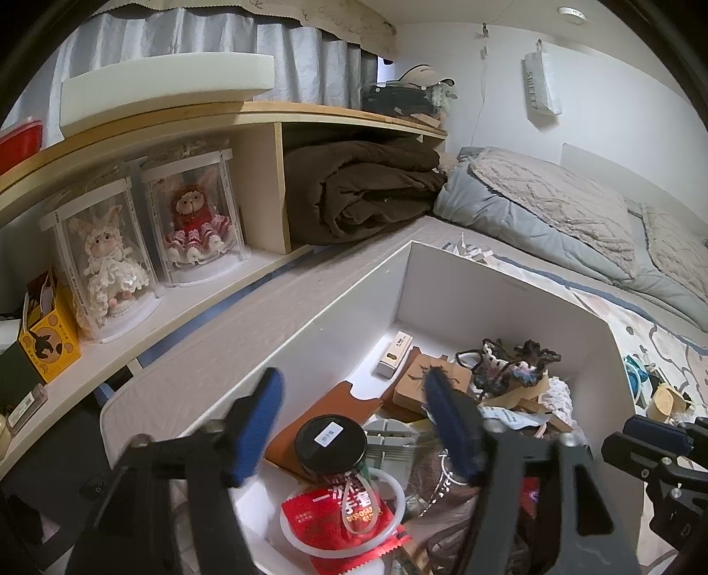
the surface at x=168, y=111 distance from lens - 21 cm
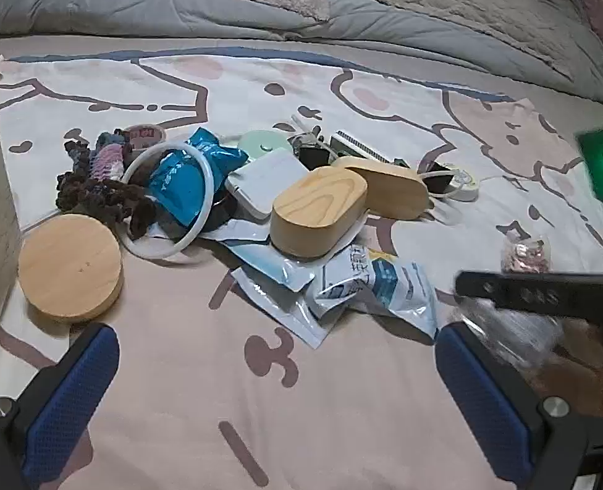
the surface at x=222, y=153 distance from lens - 24 cm
